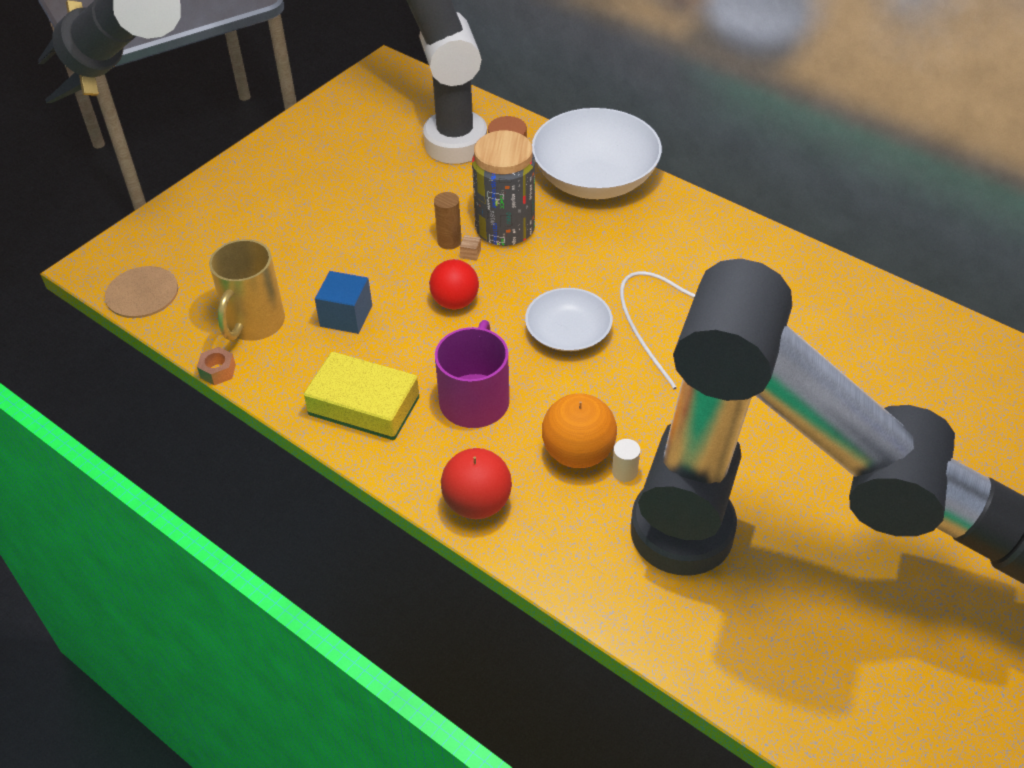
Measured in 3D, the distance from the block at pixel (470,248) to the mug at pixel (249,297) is 1 foot.
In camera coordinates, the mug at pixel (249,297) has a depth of 5 feet.
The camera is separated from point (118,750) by 6 feet.
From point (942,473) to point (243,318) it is 3 feet.
